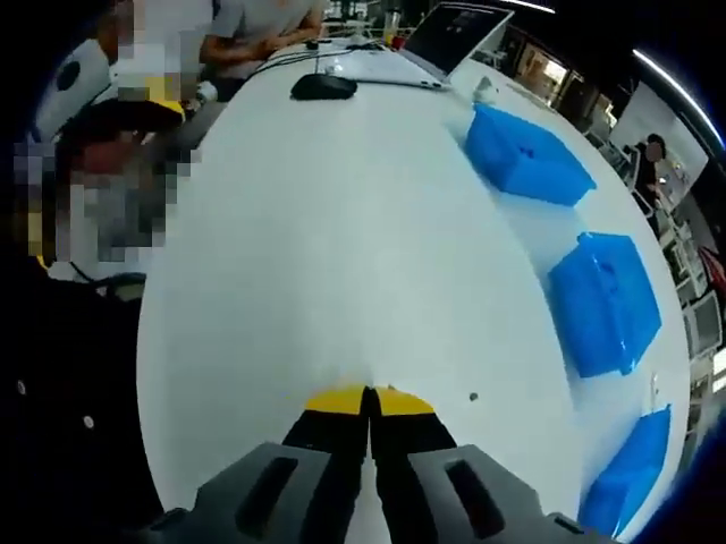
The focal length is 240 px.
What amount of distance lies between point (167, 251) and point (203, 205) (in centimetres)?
5.1

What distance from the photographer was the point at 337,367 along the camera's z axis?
4.97 inches

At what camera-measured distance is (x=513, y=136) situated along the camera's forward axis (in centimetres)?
25.3

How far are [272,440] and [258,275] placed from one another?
0.10 metres

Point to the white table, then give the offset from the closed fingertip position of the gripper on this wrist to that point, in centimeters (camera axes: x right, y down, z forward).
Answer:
[340, 249], offset (-3.0, -7.2, 3.3)

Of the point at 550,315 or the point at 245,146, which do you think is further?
the point at 245,146

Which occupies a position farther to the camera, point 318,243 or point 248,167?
point 248,167

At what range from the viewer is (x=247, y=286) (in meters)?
0.14

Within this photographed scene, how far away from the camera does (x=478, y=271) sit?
16.5 cm

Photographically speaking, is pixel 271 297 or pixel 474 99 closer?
pixel 271 297

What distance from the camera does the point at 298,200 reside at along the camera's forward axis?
0.18 m

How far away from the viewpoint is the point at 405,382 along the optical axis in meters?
0.13

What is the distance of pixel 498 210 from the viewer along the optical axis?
200 millimetres

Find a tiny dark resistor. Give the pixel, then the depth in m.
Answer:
[473, 398], 0.123 m

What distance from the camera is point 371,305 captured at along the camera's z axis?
145mm

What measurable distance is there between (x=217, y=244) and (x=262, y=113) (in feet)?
0.72

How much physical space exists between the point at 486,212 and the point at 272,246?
18.2 cm

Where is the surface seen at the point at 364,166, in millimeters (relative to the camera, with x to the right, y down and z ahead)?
(-3, -99, 205)

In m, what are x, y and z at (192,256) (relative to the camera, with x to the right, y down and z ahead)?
(-0.133, -0.013, 0.146)
